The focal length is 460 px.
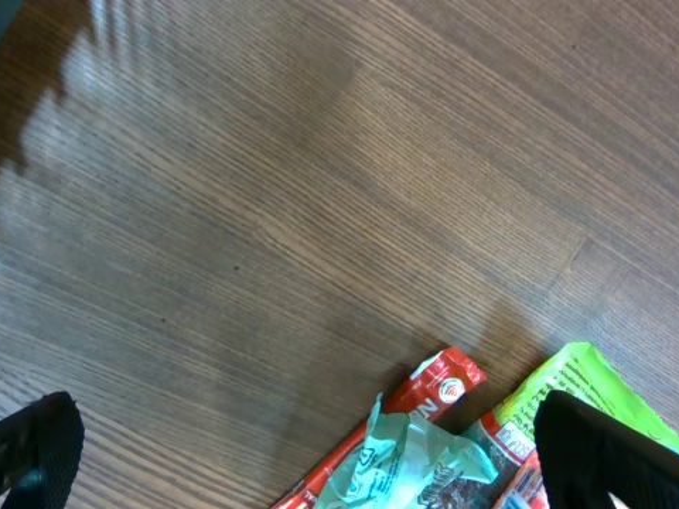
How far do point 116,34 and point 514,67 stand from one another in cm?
19.7

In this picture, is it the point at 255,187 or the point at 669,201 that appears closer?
the point at 255,187

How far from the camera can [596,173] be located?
0.266 m

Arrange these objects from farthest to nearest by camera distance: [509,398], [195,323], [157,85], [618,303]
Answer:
[618,303]
[509,398]
[195,323]
[157,85]

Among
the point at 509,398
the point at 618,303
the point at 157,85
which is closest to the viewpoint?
the point at 157,85

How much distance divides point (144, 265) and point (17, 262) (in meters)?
0.059

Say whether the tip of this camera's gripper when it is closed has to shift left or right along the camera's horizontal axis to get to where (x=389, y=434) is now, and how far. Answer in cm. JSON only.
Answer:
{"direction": "right", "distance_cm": 3.1}

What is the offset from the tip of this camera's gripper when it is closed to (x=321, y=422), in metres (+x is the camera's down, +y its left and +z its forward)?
(0.060, 0.003, 0.163)

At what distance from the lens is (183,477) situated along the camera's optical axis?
0.809 feet

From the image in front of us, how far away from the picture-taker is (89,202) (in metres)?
0.212

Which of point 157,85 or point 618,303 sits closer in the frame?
point 157,85

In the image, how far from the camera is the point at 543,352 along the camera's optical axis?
0.922ft

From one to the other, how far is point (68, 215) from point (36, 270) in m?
0.032

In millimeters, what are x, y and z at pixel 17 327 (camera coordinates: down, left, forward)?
(36, 158, 215)

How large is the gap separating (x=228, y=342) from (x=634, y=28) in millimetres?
275

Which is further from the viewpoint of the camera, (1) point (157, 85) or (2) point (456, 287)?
(2) point (456, 287)

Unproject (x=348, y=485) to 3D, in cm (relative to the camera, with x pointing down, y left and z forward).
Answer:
(11.2, -0.4, 22.1)

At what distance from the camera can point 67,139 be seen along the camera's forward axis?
0.204m

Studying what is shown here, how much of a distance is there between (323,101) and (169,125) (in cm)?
7.5

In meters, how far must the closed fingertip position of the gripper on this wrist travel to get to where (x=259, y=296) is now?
0.147

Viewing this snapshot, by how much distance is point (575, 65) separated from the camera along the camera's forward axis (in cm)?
25.2

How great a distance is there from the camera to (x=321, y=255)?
24.0 centimetres

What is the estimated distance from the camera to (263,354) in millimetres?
243

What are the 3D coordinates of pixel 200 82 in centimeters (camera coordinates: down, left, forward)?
(-8.1, 6.6, 21.3)

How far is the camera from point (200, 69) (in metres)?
0.212

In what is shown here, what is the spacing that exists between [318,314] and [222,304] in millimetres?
51

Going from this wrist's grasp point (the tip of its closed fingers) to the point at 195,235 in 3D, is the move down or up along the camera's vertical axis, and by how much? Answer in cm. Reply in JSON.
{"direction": "up", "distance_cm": 4.3}
